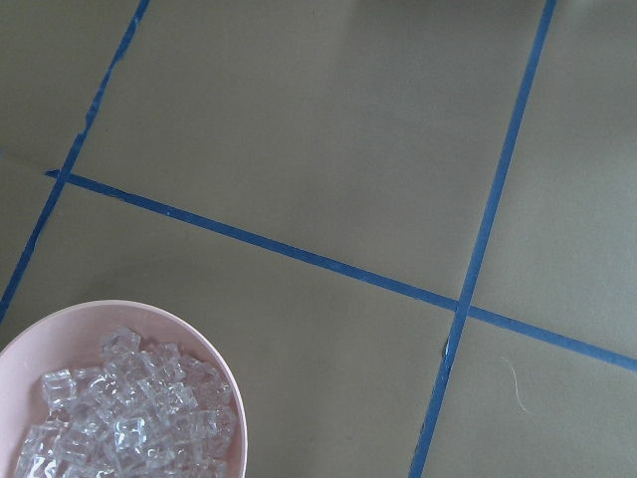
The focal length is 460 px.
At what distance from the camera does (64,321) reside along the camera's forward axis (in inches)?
13.34

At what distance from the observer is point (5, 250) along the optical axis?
439 millimetres

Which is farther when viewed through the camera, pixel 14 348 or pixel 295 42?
pixel 295 42

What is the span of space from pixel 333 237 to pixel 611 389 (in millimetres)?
279

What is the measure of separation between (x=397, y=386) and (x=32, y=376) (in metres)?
0.30

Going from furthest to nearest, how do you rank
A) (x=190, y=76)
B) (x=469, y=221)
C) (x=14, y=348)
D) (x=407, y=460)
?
1. (x=190, y=76)
2. (x=469, y=221)
3. (x=407, y=460)
4. (x=14, y=348)

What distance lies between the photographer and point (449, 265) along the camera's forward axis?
0.42 meters

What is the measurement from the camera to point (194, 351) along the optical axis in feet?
1.21

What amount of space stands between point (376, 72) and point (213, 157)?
18.4 centimetres

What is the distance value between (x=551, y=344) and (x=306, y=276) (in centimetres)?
22.8

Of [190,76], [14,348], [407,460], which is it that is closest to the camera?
[14,348]

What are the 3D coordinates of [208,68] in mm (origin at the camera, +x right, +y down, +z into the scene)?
(-113, -172, 468)

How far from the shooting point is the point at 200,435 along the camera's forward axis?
36.1cm

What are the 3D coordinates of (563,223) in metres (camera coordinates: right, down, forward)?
(0.228, -0.013, 0.430)

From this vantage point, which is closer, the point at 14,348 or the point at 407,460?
the point at 14,348

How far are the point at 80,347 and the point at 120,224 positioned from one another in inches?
4.79

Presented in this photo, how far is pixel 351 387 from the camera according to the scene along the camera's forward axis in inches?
16.06

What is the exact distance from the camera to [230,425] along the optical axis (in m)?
0.36

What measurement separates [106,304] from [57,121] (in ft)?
0.78

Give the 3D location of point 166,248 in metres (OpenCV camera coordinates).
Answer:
(-0.145, 0.010, 0.435)

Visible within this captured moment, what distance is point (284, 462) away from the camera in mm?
398

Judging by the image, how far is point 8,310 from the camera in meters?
0.43

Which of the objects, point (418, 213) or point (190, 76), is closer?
point (418, 213)
